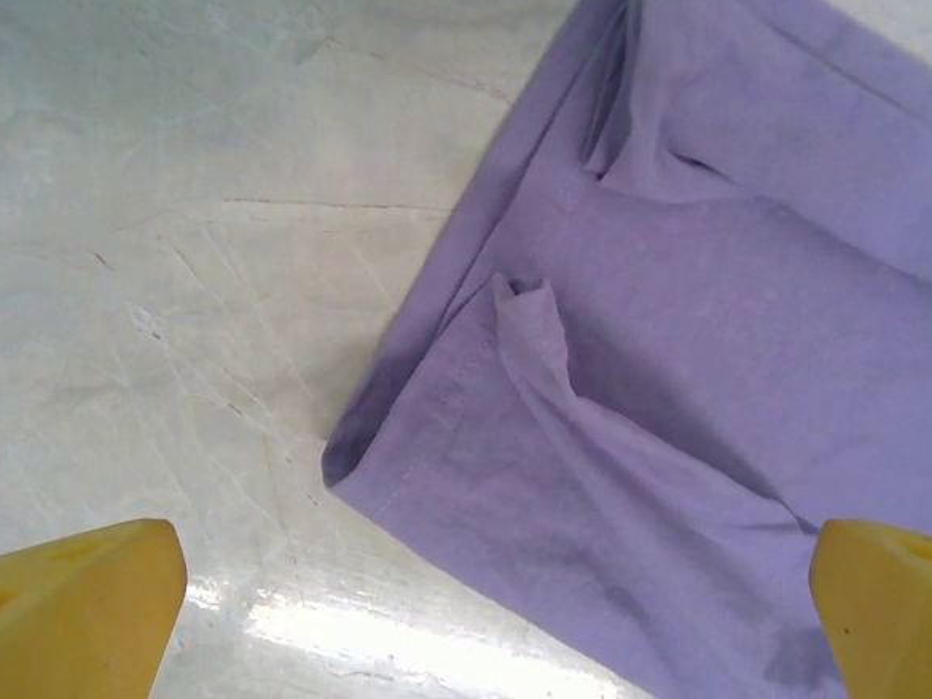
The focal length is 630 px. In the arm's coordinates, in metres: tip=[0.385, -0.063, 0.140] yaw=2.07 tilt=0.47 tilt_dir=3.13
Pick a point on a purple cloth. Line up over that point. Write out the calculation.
Purple cloth: pixel (701, 325)
Going straight down, the gripper lands at: (416, 418)
Offset right in the image ≈ 0.106 m
Offset up in the image ≈ 0.024 m
Image right, in the arm's axes = (cos(yaw), sin(yaw)) = (cos(2.07), sin(2.07)) = (-0.479, 0.878)
Image up, in the arm's axes = (-sin(yaw), cos(yaw)) = (-0.878, -0.479)
Move = offset right · image right + offset up · image up = 0.106 · (-0.479, 0.878) + 0.024 · (-0.878, -0.479) = (-0.072, 0.082) m
New position = tip + move = (0.385, -0.063) + (-0.072, 0.082) = (0.313, 0.019) m
Length of the move = √((-0.072)² + 0.082²) = 0.109 m
Lined up before moving (within 0.02 m)? 0.109 ≥ 0.02, so no
